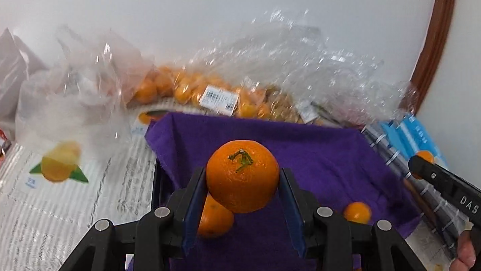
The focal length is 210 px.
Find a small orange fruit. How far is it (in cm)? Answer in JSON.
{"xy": [243, 171], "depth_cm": 10.3}
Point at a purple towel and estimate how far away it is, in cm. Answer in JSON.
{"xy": [252, 262], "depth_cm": 15.2}
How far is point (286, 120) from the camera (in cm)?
34.1
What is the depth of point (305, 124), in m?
0.313
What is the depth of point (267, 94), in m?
0.376
